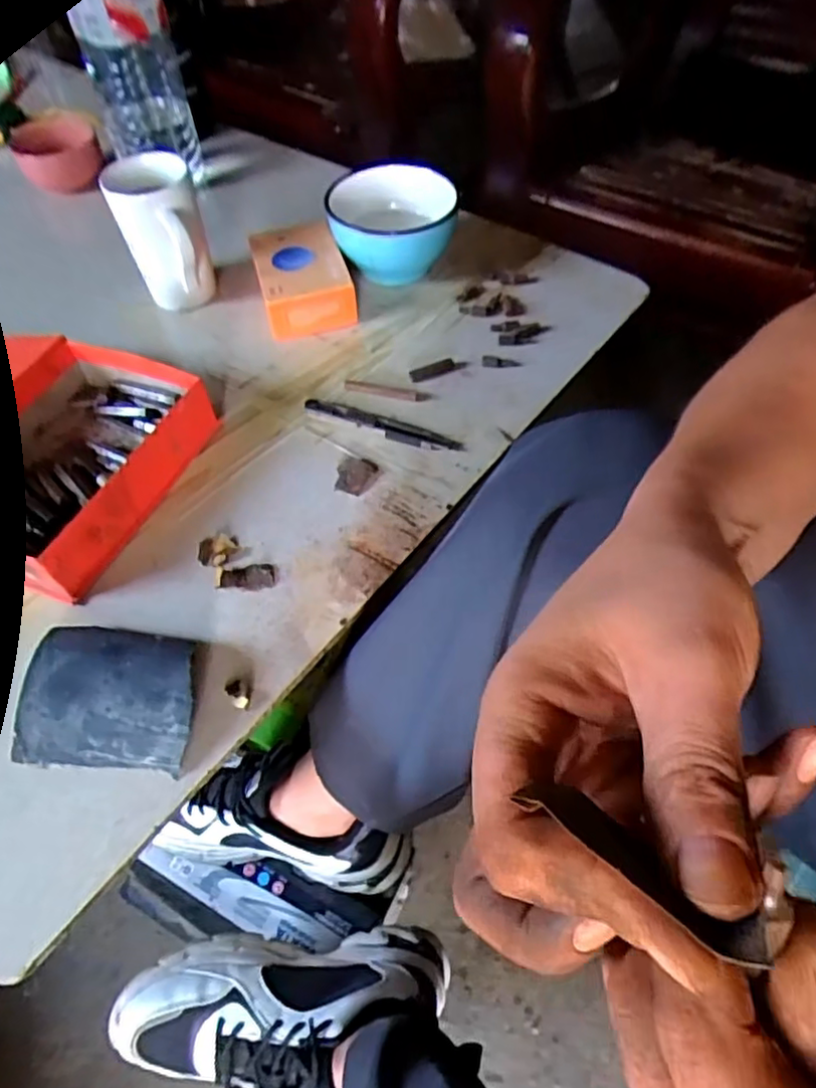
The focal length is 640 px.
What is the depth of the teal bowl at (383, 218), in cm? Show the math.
Edge pixels: (326, 218), (457, 218)
True span ≈ 14.3 cm
Span in the image = 457 - 326 = 131 px
Depth = focal length · true span / span in the image = 640 · 14.3 / 131 = 69.9 cm
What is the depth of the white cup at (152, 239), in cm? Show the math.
Edge pixels: (135, 155), (188, 310)
True span ≈ 17.0 cm
Span in the image = √((188 - 135)² + (310 - 155)²) = 164 px
Depth = focal length · true span / span in the image = 640 · 17.0 / 164 = 66.3 cm
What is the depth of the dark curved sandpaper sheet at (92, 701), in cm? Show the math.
Edge pixels: (17, 701), (196, 701)
True span ≈ 12.0 cm
Span in the image = 196 - 17 = 179 px
Depth = focal length · true span / span in the image = 640 · 12.0 / 179 = 42.9 cm
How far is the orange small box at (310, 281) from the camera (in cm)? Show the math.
Edge pixels: (291, 226), (319, 336)
True span ≈ 12.1 cm
Span in the image = √((319 - 291)² + (336 - 226)²) = 114 px
Depth = focal length · true span / span in the image = 640 · 12.1 / 114 = 67.9 cm
